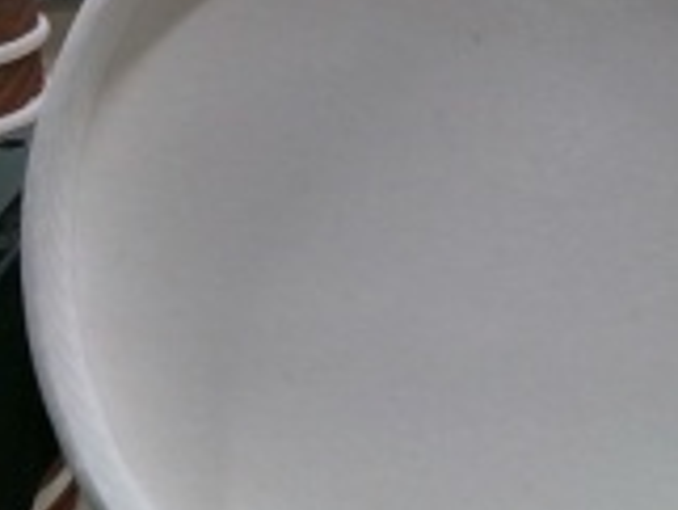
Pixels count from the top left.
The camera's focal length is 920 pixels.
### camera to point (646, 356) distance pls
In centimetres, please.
8.4 centimetres.

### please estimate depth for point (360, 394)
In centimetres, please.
8.5 centimetres.

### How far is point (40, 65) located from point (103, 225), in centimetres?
11.7 centimetres.

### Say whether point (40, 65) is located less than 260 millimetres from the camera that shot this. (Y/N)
Y.

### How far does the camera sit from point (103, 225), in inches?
3.2 inches.

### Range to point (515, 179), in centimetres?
8.4 centimetres.

